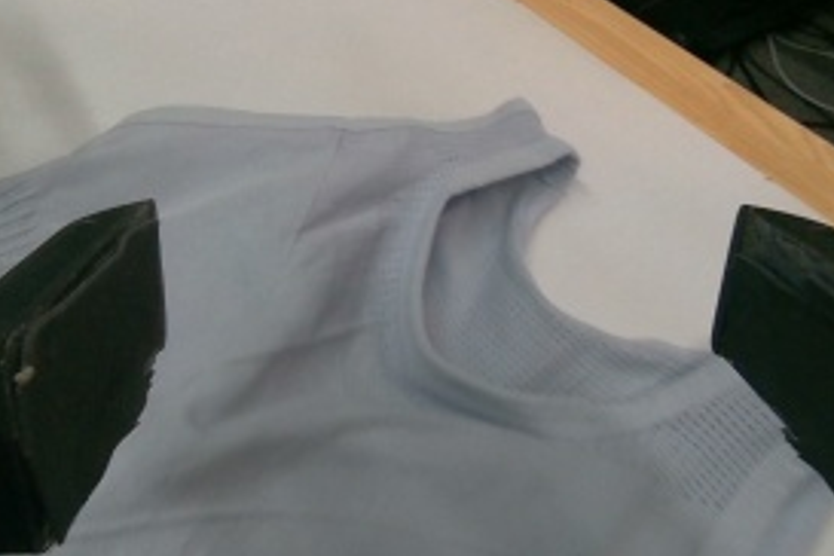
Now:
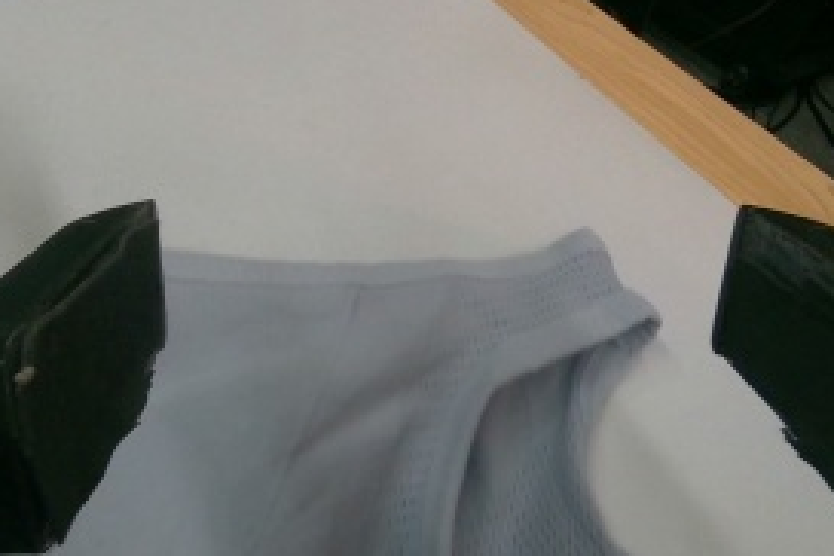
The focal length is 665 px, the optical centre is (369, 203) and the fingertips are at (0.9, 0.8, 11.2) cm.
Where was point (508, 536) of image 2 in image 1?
[466, 308]
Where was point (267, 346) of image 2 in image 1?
[274, 167]
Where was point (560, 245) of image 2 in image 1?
[500, 110]
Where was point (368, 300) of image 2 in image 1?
[349, 139]
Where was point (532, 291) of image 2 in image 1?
[478, 139]
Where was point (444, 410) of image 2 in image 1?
[412, 217]
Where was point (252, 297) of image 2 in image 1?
[259, 134]
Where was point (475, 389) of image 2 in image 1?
[435, 198]
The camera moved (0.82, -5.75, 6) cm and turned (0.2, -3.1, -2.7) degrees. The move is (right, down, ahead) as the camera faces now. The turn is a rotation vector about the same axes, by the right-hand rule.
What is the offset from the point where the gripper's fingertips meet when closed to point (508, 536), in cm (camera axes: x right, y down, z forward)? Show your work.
In image 1: (466, 308)
Lens distortion: small
Corrected for the turn = (466, 308) rotated by (-0.2, 3.1, 2.7) degrees = (498, 317)
Parallax in y = 317 - 536 = -219 px
Pixels from centre = 317 - 203 = 114 px
Depth = (focal length × move down - pixels from centre × move ahead) / parallax = (665 × (-5.75) - 114 × 6) / (-219) = (-3823.75 - 684) / (-219) = -4507.75 / (-219) = 20.6 cm
Right of the camera = (x - centre x) × depth / focal length = (508 - 369) × 20.6 / 665 = 4.3 cm
Down from the camera = (y - centre y) × depth / focal length = (536 - 203) × 20.6 / 665 = 10.3 cm
Offset = (right, down, depth) - fingertips = (4.3, 10.3, 20.6) - (0.9, 0.8, 11.2) = (3.4, 9.5, 9.4) cm
Is that point where the fingertips would close? no
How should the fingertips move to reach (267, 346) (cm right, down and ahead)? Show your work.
In image 1: (274, 167)
Lens distortion: small
Corrected for the turn = (274, 167) rotated by (-0.2, 3.1, 2.7) degrees = (312, 166)
Parallax in y = 166 - 346 = -180 px
Pixels from centre = 166 - 203 = -37 px
Depth = (focal length × move down - pixels from centre × move ahead) / parallax = (665 × (-5.75) - (-37) × 6) / (-180) = (-3823.75 - (-222)) / (-180) = -3601.75 / (-180) = 20.0 cm
Right of the camera = (x - centre x) × depth / focal length = (267 - 369) × 20.0 / 665 = -3.1 cm
Down from the camera = (y - centre y) × depth / focal length = (346 - 203) × 20.0 / 665 = 4.3 cm
Offset = (right, down, depth) - fingertips = (-3.1, 4.3, 20.0) - (0.9, 0.8, 11.2) = (-4.0, 3.5, 8.8) cm
Is that point where the fingertips would close? no
